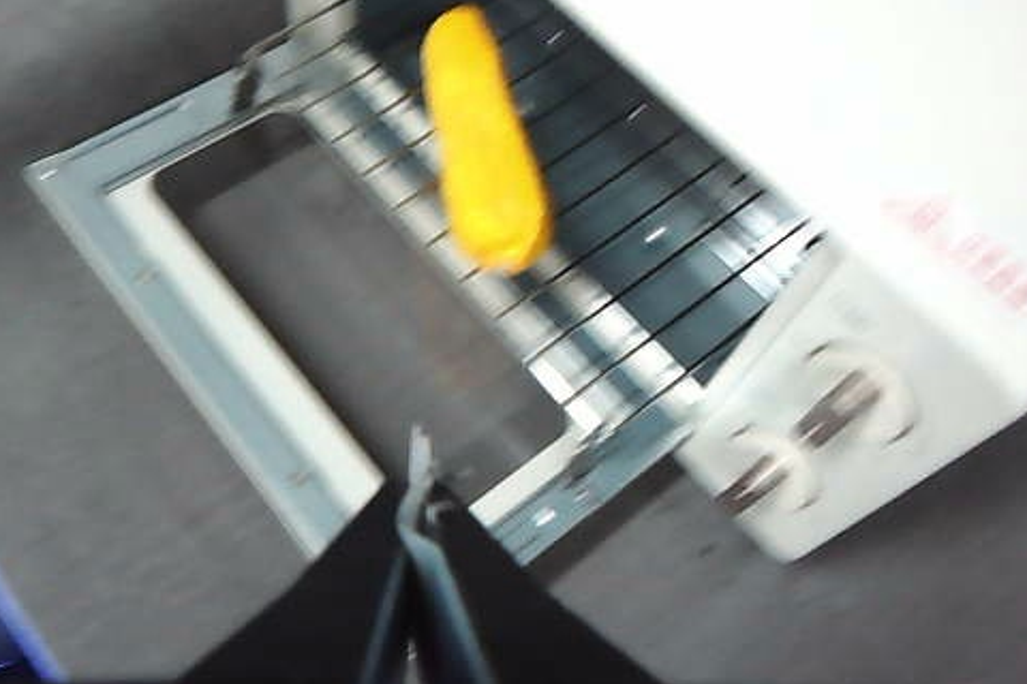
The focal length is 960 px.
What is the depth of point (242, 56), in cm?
55.8
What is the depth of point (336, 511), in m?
0.400
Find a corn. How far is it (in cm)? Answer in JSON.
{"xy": [486, 169], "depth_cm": 38.8}
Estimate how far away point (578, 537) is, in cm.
43.8
